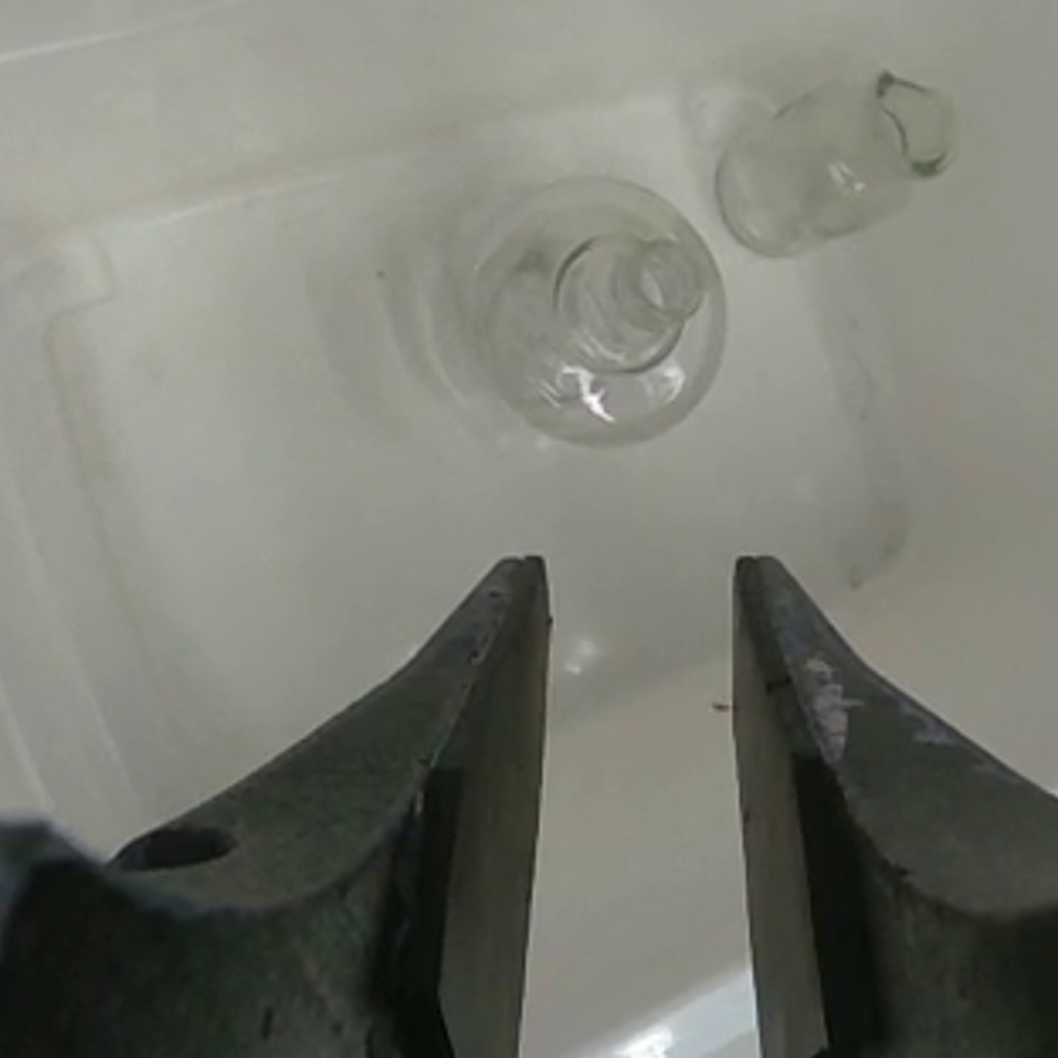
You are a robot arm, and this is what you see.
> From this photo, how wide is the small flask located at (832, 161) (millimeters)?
45
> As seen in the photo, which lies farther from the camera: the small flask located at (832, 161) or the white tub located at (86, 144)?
small flask
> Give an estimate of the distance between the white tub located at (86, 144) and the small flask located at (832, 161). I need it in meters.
0.211
